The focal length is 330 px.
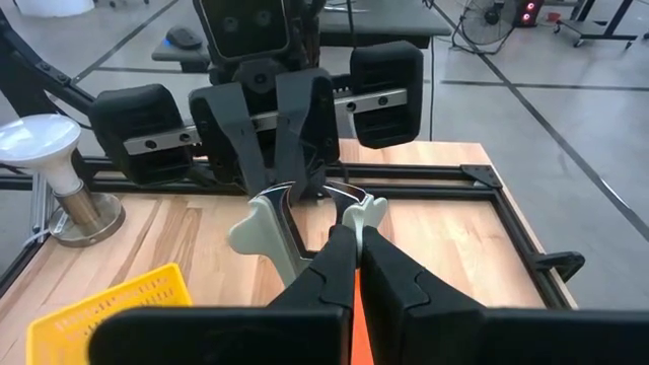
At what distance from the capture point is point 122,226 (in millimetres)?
518

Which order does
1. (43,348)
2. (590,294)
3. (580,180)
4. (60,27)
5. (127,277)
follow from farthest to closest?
(60,27) → (580,180) → (590,294) → (127,277) → (43,348)

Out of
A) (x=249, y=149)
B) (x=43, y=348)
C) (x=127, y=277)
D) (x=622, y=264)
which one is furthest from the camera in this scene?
(x=622, y=264)

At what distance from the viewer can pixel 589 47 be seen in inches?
149.99

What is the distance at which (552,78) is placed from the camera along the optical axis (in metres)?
3.139

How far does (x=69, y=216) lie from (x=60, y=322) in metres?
0.185

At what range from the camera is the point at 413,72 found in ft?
0.626

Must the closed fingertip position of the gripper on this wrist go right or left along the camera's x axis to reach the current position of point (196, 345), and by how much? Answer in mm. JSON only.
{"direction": "left", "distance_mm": 24}

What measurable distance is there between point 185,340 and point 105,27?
449.6 centimetres

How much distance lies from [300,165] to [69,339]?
39.9cm

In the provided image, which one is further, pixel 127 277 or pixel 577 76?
pixel 577 76

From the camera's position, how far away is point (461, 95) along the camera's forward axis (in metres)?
2.804

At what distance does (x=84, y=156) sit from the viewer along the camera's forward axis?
24.01 inches

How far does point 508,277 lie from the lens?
1.572 ft

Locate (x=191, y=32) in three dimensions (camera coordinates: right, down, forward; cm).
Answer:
(-37.0, -41.8, 90.7)

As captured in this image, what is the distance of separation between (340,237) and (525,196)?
2.150 meters

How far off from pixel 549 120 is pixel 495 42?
4.830ft

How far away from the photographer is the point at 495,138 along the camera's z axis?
2.333 m

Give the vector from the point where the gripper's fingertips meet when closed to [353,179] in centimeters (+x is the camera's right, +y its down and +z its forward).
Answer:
(4.2, -2.6, 50.0)

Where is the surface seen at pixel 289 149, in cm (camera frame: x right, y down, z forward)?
(-1.6, -1.6, 15.4)

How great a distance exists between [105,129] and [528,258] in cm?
54.4

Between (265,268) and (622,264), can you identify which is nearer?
(265,268)

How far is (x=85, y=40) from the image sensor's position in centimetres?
321.3

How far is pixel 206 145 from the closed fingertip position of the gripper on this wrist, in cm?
11.4

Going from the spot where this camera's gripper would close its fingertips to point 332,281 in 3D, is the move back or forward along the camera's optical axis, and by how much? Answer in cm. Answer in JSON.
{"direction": "back", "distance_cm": 4.1}

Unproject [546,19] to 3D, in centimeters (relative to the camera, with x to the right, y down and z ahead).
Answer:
(297.4, -220.3, 438.0)

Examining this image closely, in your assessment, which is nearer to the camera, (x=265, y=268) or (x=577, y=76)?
(x=265, y=268)
